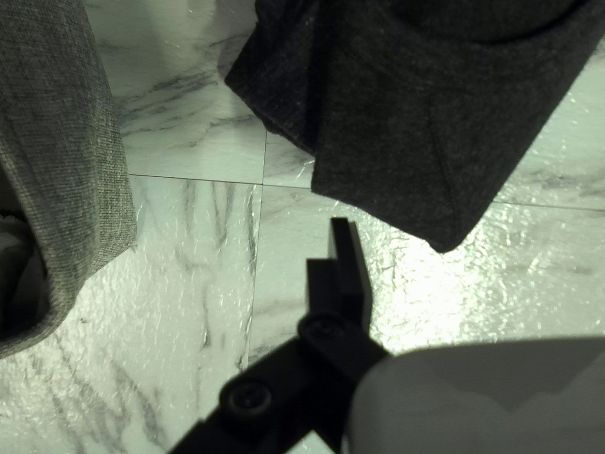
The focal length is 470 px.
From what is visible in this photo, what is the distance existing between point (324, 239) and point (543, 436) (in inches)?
10.20

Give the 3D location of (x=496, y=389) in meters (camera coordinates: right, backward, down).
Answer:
(0.028, -0.070, 0.024)

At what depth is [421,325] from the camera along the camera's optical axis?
0.346 metres

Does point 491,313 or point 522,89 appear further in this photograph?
point 491,313

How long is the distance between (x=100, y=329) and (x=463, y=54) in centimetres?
27.2

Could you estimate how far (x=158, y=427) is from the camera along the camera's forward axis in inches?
13.12

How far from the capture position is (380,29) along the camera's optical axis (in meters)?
0.212

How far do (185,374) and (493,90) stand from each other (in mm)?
261

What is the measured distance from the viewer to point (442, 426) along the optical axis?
0.065 m

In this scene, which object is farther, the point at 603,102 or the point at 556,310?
the point at 556,310

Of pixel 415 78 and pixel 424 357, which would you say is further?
pixel 415 78

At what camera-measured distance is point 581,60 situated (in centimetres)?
27.0

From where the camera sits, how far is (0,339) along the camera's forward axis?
0.186m

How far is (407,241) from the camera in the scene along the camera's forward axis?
0.330 m

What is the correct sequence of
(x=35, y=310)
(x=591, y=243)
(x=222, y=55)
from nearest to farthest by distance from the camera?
(x=35, y=310) → (x=222, y=55) → (x=591, y=243)

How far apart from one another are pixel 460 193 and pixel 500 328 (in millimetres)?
149

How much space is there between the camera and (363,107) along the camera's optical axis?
0.734 feet

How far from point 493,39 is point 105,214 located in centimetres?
22.0

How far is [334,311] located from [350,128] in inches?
5.28

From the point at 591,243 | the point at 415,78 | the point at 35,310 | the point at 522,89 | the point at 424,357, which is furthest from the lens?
the point at 591,243

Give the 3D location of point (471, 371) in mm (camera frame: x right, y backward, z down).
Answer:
(26, -72, 22)

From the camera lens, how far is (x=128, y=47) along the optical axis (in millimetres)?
276

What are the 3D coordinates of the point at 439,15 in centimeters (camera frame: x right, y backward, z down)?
(6.4, -22.8, -10.0)
